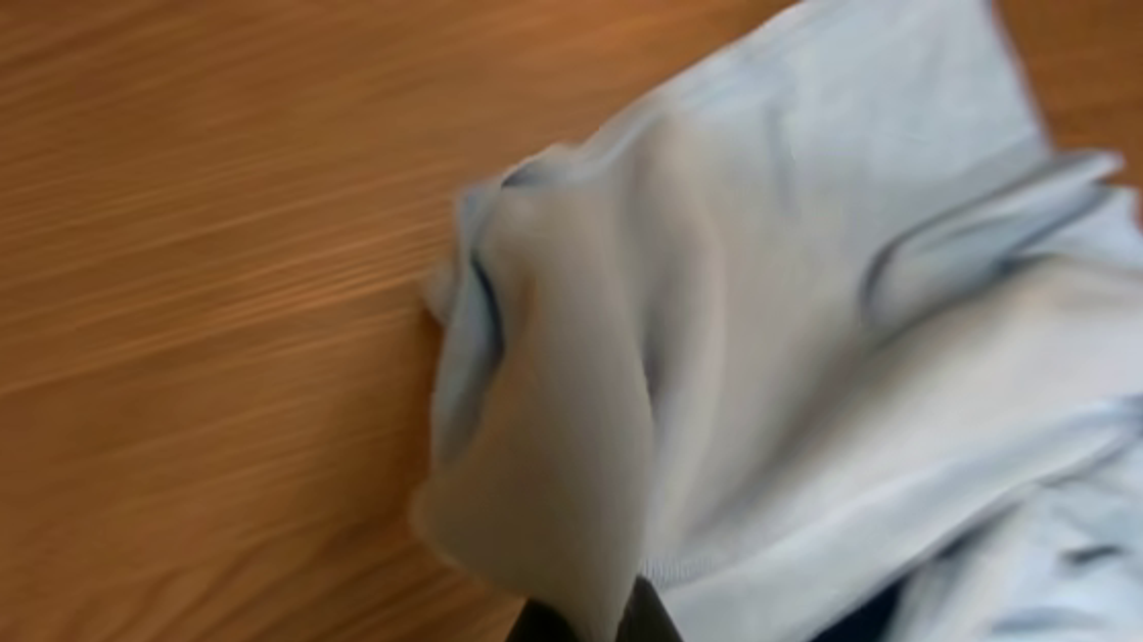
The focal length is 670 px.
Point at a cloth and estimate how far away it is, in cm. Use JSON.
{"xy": [818, 309], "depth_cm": 30.2}
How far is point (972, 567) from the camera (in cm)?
29.0
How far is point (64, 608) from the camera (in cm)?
26.7
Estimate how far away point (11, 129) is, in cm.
26.7
